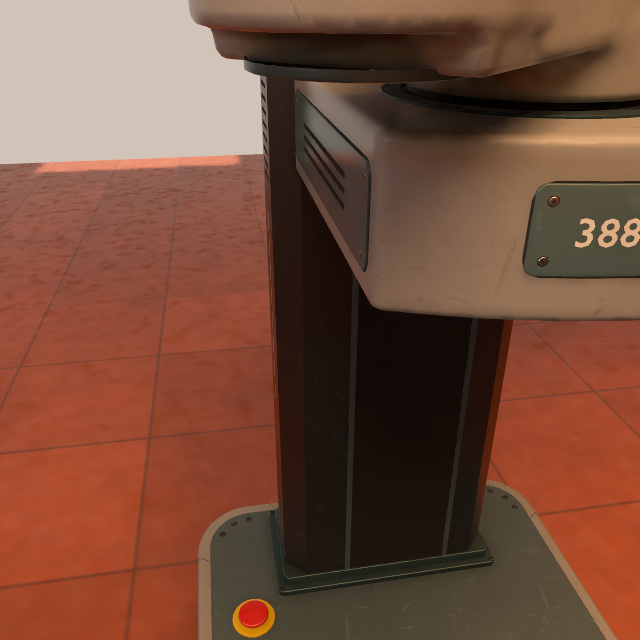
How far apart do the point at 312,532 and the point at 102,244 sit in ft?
6.566

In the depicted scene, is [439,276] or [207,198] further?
[207,198]

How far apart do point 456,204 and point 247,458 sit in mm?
1135

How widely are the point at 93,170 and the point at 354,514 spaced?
322.0cm

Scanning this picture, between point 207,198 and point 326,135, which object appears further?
point 207,198

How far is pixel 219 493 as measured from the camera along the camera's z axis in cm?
121.6

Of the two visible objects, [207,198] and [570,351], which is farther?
[207,198]

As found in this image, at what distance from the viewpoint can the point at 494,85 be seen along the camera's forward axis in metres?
0.272

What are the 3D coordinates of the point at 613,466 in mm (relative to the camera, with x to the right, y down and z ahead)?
(615, 307, 1286)

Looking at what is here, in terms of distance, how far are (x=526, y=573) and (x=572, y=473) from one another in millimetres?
585

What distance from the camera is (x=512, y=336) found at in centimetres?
177.4

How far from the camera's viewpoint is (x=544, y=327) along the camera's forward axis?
5.976 ft

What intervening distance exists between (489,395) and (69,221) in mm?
2441

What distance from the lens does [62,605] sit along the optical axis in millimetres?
994

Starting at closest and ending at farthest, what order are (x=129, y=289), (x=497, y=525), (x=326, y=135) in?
(x=326, y=135), (x=497, y=525), (x=129, y=289)

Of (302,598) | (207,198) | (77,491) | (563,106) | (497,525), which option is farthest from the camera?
(207,198)

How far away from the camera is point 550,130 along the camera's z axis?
23.8 cm

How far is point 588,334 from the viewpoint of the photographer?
1784 mm

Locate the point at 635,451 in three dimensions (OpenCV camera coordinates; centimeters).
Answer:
(68.3, 28.5, 132.8)

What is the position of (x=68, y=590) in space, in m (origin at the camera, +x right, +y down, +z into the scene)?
(-0.417, 0.449, 1.019)

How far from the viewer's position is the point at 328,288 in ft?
1.820

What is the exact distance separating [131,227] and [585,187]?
2553 mm

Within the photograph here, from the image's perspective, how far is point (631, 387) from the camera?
1.544 metres
